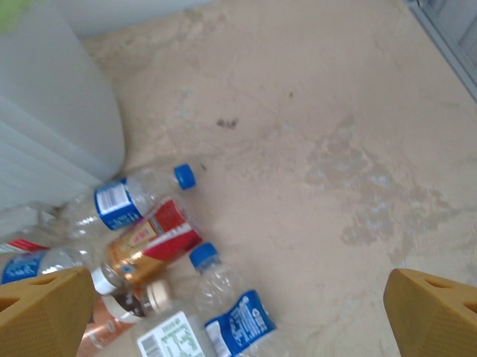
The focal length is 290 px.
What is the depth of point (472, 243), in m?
0.31
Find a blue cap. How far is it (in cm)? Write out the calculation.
Location: (184, 175)
Edges: (180, 165), (189, 187)
Apparent size = √((189 − 180)² + (187 − 165)²) = 24 px
True size ≈ 2.9 cm
Distance from the camera = focal length × true size ÷ apparent size = 290 × 2.9 ÷ 24 = 35.0 cm
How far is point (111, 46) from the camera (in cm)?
52.3
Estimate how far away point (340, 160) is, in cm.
37.0
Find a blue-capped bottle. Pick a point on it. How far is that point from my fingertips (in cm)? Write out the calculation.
Where the fingertips would meet: pixel (238, 282), depth ≈ 9.4 cm
Blue-capped bottle: pixel (241, 329), depth ≈ 26.6 cm
Forward = object depth − fingertip depth = 26.6 − 9.4 = 17.2 cm
Right of the fingertips ≈ 0.3 cm
Down from the fingertips ≈ 10.5 cm
Distance = √(forward² + right² + down²) = √(17.2² + 0.3² + 10.5²) = 20.2 cm
